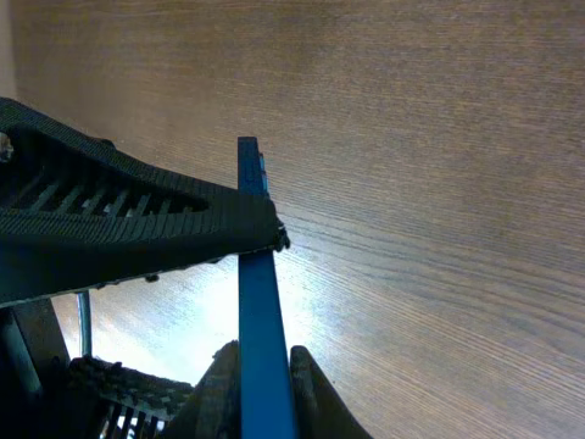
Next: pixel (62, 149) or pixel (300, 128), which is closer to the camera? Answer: pixel (62, 149)
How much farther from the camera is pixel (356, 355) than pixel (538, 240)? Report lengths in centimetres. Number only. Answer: 8.0
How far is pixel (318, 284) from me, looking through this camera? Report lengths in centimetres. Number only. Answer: 30.1
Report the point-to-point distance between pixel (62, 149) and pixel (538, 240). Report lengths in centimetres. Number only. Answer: 22.0
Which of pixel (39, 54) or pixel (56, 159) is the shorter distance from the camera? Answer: pixel (56, 159)
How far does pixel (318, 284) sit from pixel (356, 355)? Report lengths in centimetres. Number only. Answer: 5.7
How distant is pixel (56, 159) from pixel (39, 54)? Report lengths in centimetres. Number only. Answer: 57.7
